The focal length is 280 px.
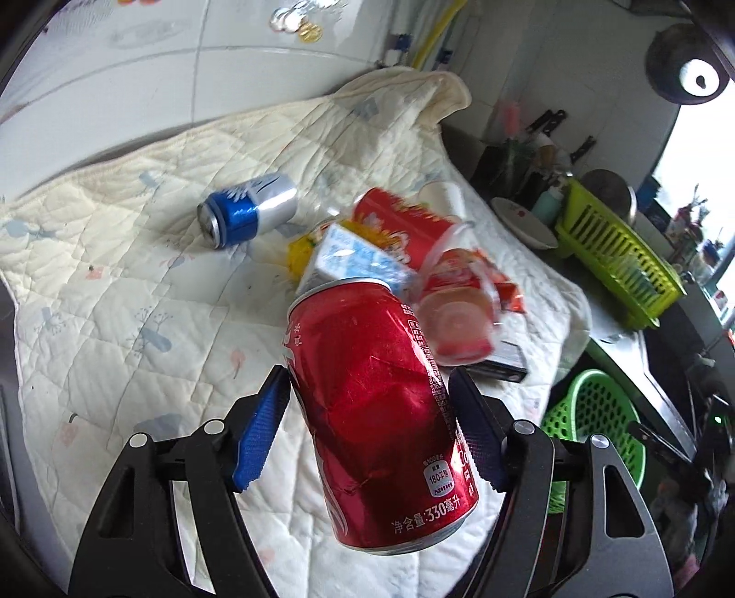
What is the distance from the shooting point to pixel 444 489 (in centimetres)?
7.7

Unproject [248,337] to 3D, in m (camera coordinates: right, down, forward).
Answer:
(-0.104, 0.034, 0.227)

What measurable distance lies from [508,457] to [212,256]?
12.21 inches

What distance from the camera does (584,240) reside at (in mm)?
502

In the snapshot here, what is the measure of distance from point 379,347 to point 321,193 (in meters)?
0.359

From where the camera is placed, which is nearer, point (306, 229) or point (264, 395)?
point (264, 395)

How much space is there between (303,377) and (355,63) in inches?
20.96

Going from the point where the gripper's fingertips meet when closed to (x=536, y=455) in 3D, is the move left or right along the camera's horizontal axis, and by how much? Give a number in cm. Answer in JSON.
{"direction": "right", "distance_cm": 4.6}

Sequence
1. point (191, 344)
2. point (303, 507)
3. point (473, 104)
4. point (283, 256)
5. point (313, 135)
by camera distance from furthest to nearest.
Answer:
point (473, 104), point (313, 135), point (283, 256), point (191, 344), point (303, 507)

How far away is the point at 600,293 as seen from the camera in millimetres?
518

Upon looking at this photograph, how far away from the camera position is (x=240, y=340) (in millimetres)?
222

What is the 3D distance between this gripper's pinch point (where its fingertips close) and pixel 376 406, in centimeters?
4.1

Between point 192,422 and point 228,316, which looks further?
point 228,316

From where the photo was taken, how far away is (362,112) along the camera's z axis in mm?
389

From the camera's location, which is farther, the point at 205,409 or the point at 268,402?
the point at 205,409

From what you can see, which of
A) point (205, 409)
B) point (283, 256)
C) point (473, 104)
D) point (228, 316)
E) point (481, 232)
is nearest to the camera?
point (205, 409)

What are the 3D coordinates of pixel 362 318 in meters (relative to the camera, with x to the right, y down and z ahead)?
(-0.003, 0.008, 0.105)

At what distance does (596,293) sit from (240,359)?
71.0cm

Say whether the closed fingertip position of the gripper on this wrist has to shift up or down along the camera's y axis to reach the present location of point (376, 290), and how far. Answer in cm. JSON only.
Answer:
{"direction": "up", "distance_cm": 3.8}

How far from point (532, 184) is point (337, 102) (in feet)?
1.964

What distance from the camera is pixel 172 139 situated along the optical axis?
0.230 m

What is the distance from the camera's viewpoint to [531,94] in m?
0.615

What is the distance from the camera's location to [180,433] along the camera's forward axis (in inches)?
6.05

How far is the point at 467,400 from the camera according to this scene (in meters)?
0.093

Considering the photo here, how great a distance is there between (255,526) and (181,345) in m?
0.155

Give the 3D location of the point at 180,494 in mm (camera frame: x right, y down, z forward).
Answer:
(-129, 134, 125)

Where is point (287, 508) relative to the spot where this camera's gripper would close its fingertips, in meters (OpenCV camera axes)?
(-0.055, 0.107, 0.015)
